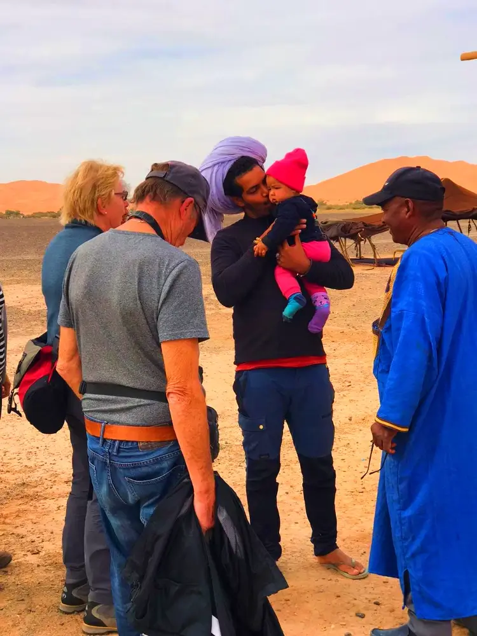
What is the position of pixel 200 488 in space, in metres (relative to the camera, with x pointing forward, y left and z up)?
(2.43, 0.12, -0.56)

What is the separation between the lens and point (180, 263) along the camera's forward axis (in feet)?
7.71

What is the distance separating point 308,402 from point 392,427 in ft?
2.93

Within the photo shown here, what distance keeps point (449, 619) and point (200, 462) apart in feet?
4.24

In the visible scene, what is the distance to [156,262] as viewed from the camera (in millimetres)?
2348

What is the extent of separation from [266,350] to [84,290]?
1369 millimetres

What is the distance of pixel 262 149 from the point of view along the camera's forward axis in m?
3.80

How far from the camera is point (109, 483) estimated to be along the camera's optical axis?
8.30ft

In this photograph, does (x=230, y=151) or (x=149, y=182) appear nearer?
(x=149, y=182)

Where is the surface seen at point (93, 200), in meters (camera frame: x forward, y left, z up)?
(3.36, 0.65, 0.53)

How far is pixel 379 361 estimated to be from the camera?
10.1ft

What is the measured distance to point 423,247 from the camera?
2.85 metres

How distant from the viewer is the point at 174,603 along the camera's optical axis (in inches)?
95.4

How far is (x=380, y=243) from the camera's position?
1226 inches

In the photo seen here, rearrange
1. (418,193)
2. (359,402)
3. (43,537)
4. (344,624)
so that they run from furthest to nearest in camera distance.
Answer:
(359,402)
(43,537)
(344,624)
(418,193)

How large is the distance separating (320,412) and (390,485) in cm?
77

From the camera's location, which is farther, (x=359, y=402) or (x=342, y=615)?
(x=359, y=402)

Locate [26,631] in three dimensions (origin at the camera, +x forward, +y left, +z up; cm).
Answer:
(352, 101, -149)

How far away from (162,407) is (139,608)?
66 cm

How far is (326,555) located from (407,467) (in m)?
1.31

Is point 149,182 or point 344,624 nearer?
point 149,182

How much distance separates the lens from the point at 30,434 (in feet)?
21.8

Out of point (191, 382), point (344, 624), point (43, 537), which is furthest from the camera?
point (43, 537)
